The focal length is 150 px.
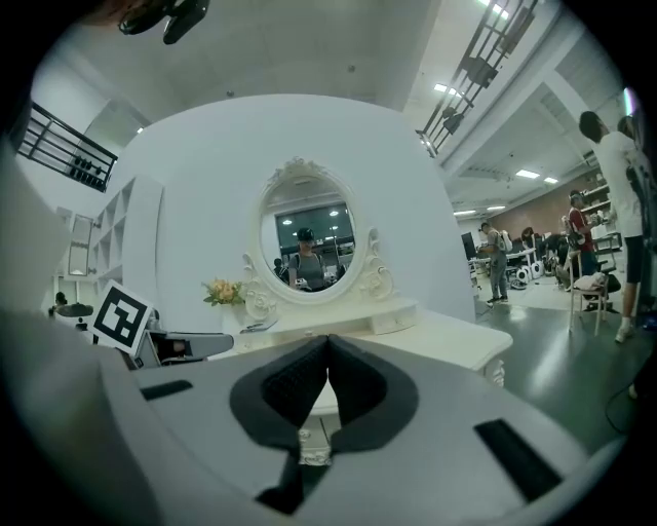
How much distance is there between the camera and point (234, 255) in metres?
0.662

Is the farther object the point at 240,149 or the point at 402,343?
the point at 240,149

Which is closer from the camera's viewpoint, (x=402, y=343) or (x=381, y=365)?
(x=381, y=365)

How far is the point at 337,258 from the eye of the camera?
70.0 cm

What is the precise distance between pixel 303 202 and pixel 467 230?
5292 millimetres

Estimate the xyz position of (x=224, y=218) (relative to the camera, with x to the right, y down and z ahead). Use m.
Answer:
(-0.528, -0.213, 0.683)

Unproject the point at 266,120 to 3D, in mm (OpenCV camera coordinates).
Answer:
(-405, -909, 763)

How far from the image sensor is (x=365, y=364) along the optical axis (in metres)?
0.069

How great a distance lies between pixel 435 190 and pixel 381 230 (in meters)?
0.441

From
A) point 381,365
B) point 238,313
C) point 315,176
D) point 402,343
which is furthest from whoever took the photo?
point 315,176

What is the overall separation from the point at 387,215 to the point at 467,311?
0.674 meters

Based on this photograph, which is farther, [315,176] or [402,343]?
[315,176]

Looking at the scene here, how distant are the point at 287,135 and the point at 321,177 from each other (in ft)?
1.266

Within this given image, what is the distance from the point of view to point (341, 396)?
0.086m

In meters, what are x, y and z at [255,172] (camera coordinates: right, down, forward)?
(-0.390, -0.468, 0.710)

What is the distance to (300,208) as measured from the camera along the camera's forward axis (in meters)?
0.725

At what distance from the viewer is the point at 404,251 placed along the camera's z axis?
670 mm

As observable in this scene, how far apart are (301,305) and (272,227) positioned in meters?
0.390

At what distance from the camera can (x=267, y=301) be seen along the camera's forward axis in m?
0.635

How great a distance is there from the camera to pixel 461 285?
65.8 cm

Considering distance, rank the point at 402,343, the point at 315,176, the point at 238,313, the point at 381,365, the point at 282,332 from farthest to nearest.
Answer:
1. the point at 315,176
2. the point at 238,313
3. the point at 282,332
4. the point at 402,343
5. the point at 381,365

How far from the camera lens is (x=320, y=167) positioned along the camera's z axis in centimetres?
68.4

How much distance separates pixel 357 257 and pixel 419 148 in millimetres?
822
